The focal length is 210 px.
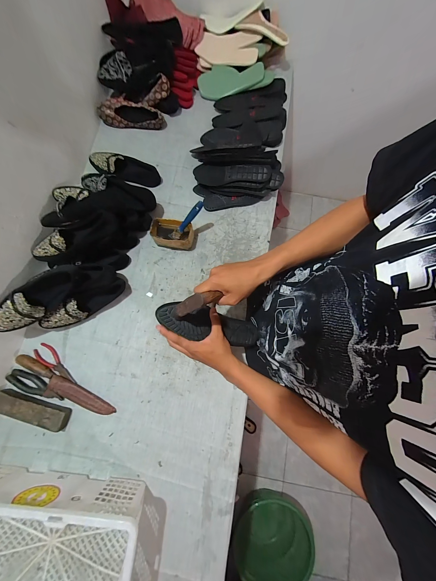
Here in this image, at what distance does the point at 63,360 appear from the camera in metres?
0.596

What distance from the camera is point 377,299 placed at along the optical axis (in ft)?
0.729

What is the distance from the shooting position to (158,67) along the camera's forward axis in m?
0.730

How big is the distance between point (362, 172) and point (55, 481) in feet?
7.125

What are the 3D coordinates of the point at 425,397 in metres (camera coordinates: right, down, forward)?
(0.168, 0.088, 0.168)

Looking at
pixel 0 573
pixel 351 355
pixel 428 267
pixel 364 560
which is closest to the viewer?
pixel 428 267

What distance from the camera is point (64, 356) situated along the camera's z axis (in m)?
0.599

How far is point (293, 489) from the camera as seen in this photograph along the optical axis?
122.0cm

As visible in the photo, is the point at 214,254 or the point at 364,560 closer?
the point at 214,254

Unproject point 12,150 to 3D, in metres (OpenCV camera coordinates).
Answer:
(-0.525, -0.356, 0.520)

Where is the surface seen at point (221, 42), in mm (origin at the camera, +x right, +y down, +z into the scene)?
(10, -957, 812)

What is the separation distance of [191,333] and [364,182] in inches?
71.46

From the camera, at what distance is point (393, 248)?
0.223 m

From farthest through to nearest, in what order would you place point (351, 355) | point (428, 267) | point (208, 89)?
point (208, 89)
point (351, 355)
point (428, 267)

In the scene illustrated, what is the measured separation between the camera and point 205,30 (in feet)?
2.653

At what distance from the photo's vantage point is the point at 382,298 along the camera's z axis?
0.712ft

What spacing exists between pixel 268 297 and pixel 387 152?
30.1 cm

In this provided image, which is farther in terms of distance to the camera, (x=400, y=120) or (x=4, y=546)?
(x=400, y=120)

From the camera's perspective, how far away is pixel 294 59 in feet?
2.862

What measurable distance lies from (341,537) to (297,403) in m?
1.652

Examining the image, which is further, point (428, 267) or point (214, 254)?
point (214, 254)

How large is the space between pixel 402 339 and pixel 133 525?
1.853ft

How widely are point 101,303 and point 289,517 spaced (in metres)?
1.589
